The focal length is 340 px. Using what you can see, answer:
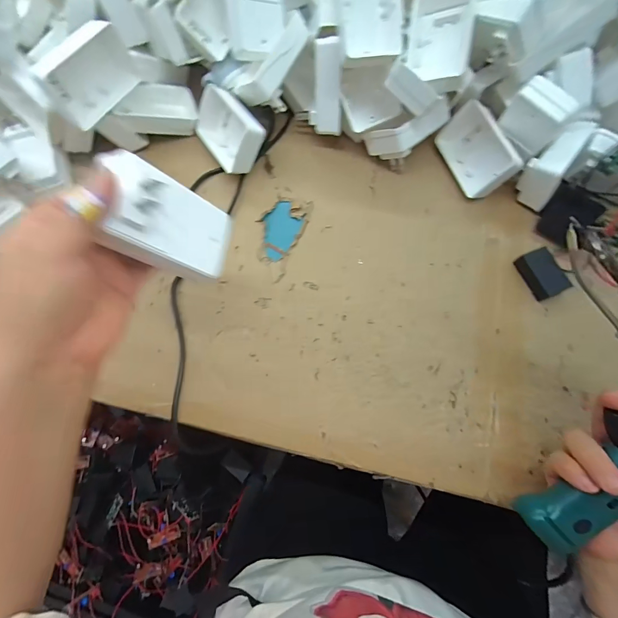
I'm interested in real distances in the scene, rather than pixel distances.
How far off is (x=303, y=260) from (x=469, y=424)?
222mm

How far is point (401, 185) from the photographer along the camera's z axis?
391mm

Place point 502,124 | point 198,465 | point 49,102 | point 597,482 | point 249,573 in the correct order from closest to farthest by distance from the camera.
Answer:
point 597,482 < point 49,102 < point 502,124 < point 249,573 < point 198,465

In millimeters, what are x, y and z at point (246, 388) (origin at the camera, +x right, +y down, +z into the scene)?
(-58, 74, 318)

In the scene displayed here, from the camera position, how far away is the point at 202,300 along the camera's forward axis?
0.34 meters

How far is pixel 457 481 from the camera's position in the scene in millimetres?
293

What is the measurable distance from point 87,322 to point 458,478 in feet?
1.00

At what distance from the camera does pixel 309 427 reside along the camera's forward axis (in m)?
0.31

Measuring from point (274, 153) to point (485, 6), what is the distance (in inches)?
9.50

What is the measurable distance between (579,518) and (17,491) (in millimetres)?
355

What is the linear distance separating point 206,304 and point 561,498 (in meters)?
0.33

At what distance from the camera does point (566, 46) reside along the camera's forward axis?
0.32 metres

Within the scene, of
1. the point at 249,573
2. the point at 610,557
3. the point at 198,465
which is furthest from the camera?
the point at 198,465

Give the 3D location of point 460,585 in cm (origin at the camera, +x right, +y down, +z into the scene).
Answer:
(19.0, 34.6, 42.8)

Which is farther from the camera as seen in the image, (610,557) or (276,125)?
(276,125)

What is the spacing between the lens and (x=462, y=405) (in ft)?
1.03

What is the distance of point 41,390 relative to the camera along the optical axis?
0.18 m

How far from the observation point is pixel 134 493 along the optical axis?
19.44 inches

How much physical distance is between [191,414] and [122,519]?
32.3 centimetres

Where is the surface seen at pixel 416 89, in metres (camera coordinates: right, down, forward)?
(0.100, -0.205, 0.319)

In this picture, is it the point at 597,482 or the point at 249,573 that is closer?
the point at 597,482

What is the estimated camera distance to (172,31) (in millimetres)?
350
